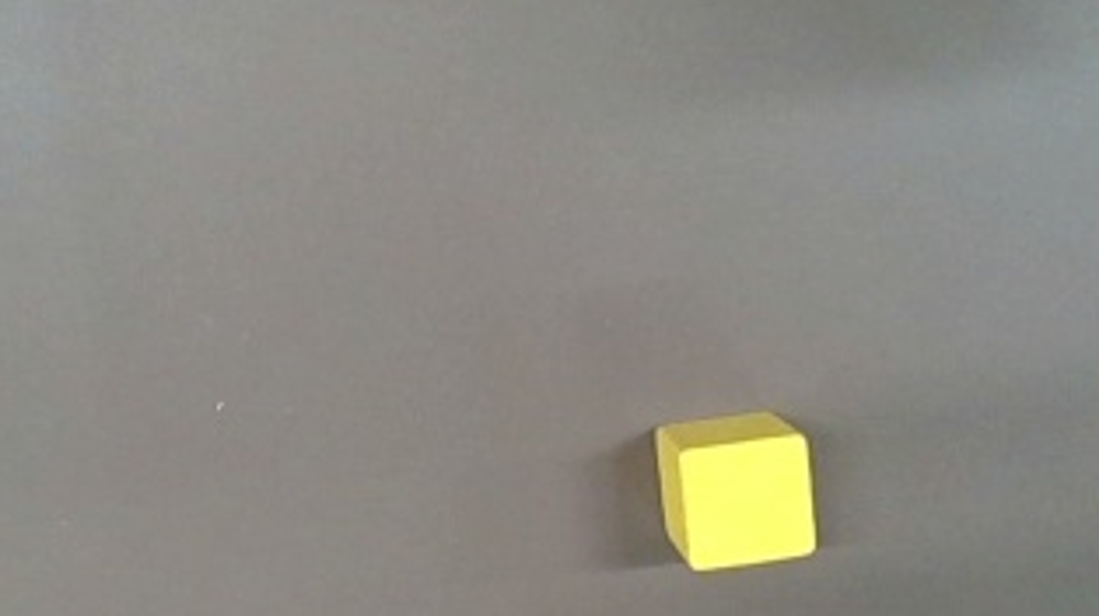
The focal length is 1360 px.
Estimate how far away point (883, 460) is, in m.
0.567
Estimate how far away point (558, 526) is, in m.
0.575
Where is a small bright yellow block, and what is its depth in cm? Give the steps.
Location: (729, 474)
Edges: (662, 500), (811, 481)
Span in the image = sqrt((811 - 662)**2 + (500 - 481)**2) = 150 px
Actual span ~ 5.7 cm
Distance = focal length * actual span / span in the image = 1360 * 5.7 / 150 = 51.7 cm
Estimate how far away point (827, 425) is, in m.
0.564
